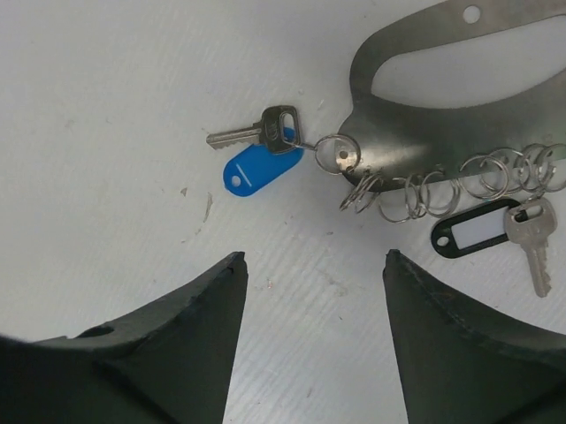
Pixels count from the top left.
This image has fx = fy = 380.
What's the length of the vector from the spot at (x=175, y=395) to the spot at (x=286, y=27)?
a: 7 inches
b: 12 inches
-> a: 7 inches
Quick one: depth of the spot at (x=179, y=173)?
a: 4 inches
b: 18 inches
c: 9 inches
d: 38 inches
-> c: 9 inches
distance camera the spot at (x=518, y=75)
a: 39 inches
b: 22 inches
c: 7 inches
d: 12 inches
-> c: 7 inches
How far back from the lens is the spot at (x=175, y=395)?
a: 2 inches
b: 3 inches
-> b: 3 inches
